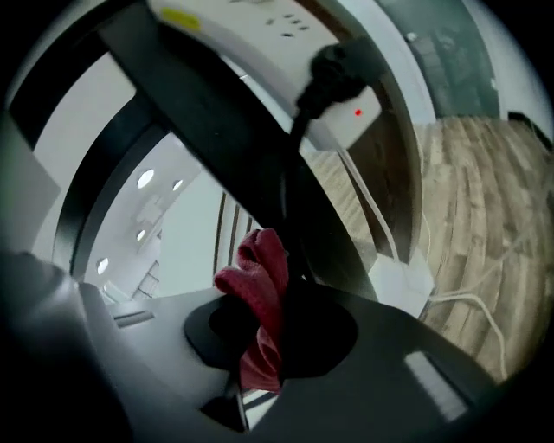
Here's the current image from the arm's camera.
the spot at (x=218, y=254) camera depth (meters): 1.41
lens-to-spot at (x=209, y=237) distance (meters): 1.35
distance between the spot at (x=196, y=188) and the spot at (x=209, y=237) (meters): 0.55
the spot at (x=196, y=188) depth (from camera) (meters): 1.23
viewer distance to the spot at (x=206, y=219) (meters): 1.31
the spot at (x=176, y=215) depth value (meters): 1.18
sensor-to-spot at (x=178, y=268) distance (meters): 1.25
the spot at (x=168, y=233) depth (meters): 1.17
